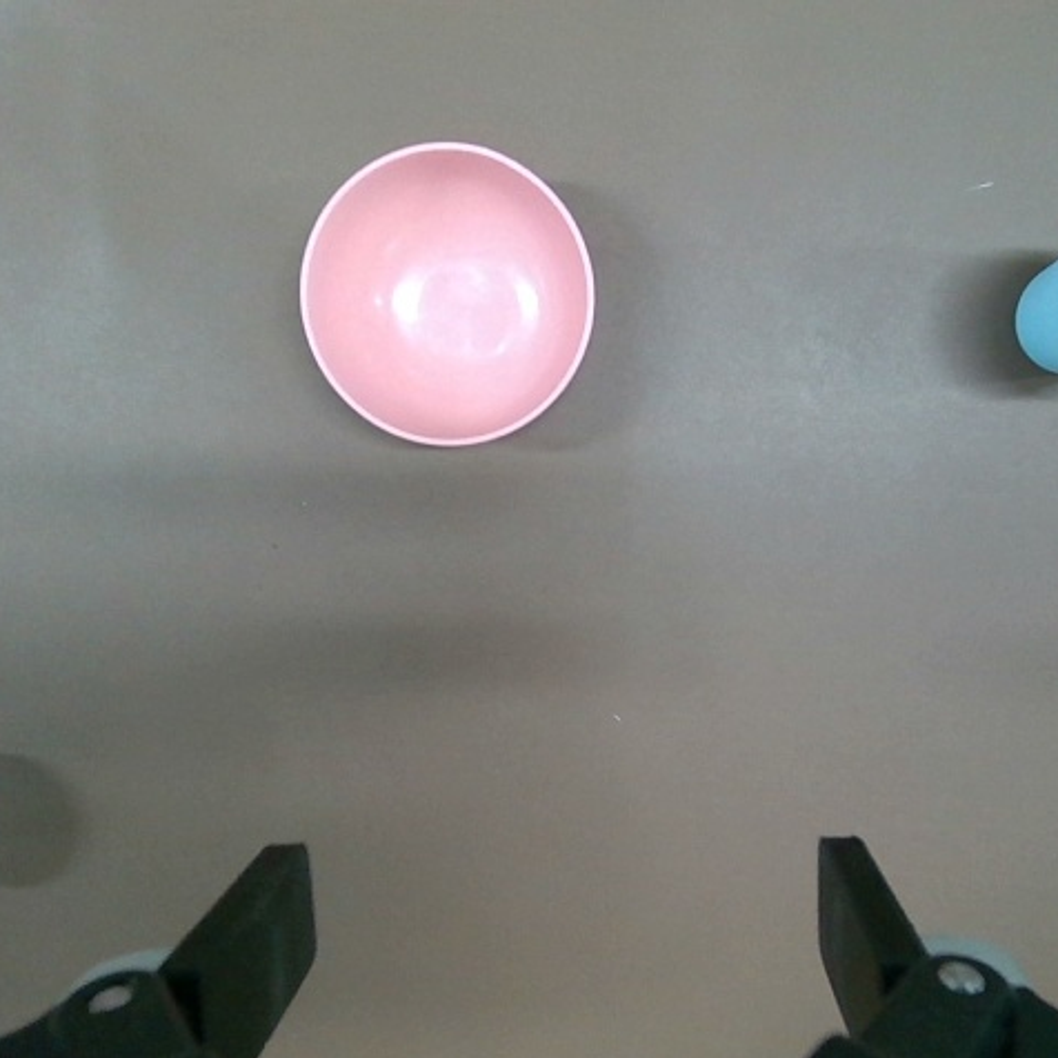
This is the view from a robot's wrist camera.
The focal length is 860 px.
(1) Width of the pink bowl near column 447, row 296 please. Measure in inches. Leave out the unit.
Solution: 5.3
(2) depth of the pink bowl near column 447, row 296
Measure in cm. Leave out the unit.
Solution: 43.1
